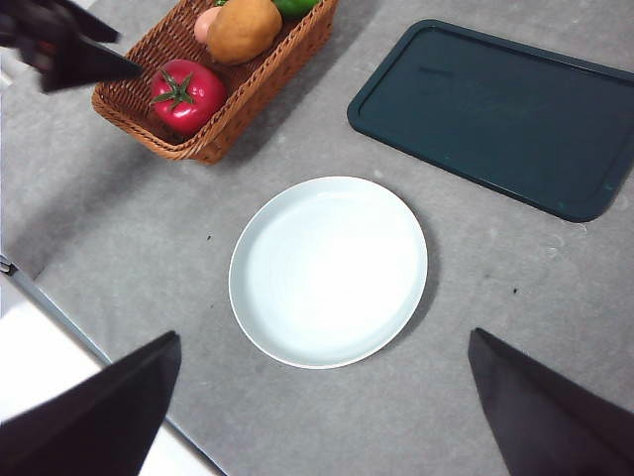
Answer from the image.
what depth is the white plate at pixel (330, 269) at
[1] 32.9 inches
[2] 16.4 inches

[2]

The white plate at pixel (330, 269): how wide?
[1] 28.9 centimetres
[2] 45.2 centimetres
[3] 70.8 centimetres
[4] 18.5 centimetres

[4]

